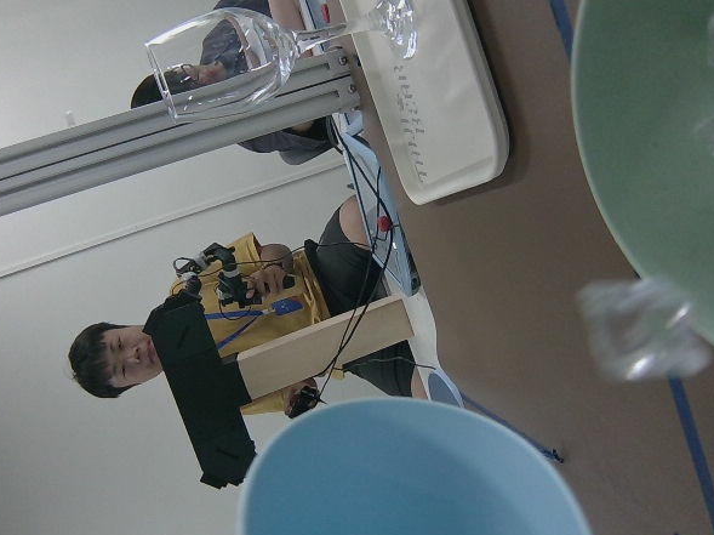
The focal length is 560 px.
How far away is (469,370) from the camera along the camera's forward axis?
0.613m

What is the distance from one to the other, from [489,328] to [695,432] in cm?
23.5

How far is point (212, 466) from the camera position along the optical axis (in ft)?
4.029

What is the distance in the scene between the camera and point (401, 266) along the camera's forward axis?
1.065 metres

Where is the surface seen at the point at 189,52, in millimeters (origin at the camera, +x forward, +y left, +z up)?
(405, 121, 155)

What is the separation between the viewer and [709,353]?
0.841 feet

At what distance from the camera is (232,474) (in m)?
1.240

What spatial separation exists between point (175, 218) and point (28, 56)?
0.938m

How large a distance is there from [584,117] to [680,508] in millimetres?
254

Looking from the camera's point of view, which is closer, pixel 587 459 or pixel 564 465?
pixel 587 459

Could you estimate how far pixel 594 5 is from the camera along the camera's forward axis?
0.541 feet

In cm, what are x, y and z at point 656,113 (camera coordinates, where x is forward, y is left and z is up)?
(18.9, -10.0, 5.2)

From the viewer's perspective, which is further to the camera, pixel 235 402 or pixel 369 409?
pixel 235 402

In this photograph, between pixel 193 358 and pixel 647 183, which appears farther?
pixel 193 358

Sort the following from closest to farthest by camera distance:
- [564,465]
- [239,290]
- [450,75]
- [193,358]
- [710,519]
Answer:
[710,519]
[450,75]
[564,465]
[193,358]
[239,290]

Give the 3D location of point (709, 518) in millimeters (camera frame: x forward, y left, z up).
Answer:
(300, -187, -133)

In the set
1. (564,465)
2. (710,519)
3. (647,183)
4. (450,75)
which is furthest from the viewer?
(564,465)

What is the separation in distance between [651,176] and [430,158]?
31.3 centimetres

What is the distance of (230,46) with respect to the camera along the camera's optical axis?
408 mm

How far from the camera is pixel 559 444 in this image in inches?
18.00

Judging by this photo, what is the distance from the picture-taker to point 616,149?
194 mm

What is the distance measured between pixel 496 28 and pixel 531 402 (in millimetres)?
303

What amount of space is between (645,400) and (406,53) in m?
0.308
